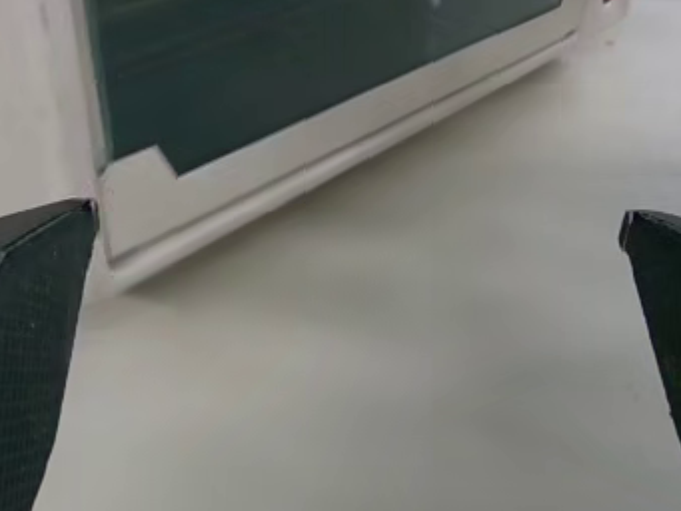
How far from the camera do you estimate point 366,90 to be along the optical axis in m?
0.275

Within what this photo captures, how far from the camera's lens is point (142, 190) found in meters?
0.217

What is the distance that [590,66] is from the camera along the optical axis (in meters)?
0.425

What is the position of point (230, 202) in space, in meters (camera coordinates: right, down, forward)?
(-0.035, -0.017, 0.247)

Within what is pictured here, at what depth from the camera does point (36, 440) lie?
0.080 m

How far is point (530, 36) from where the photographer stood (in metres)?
0.348

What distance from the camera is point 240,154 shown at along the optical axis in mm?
241

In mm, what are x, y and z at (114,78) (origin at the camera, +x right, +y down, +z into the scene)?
(-59, -46, 199)

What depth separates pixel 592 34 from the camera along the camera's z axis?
1.294ft

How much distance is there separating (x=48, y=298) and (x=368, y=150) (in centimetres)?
21.1

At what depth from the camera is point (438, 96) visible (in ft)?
1.011

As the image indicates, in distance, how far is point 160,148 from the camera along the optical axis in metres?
0.217

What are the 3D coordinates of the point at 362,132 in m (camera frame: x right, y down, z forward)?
(0.008, -0.044, 0.279)

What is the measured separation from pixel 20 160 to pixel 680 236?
0.175m
